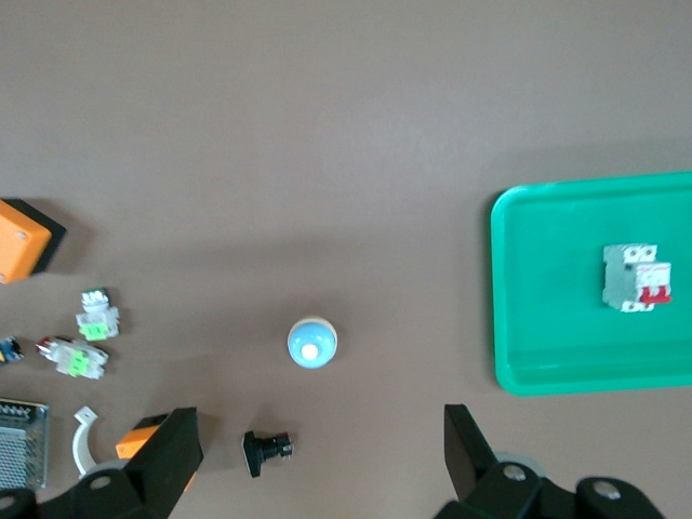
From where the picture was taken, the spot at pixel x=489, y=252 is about 0.53 metres away.
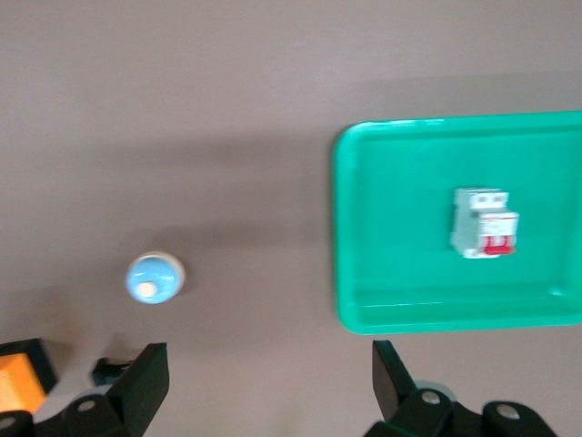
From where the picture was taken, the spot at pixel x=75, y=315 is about 0.47 metres away.
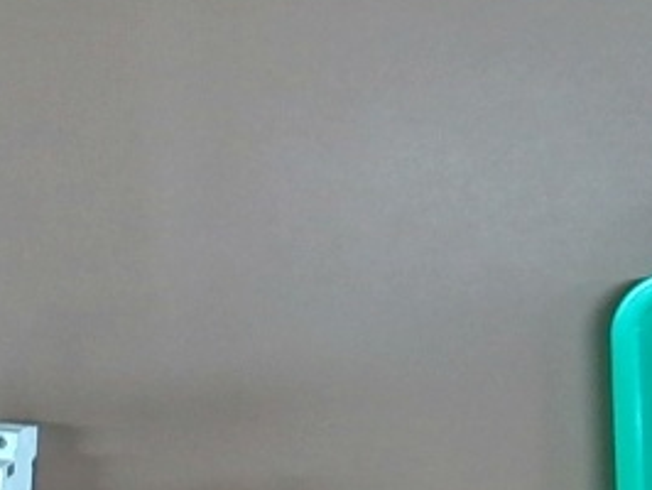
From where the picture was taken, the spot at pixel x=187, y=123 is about 0.60 metres away.
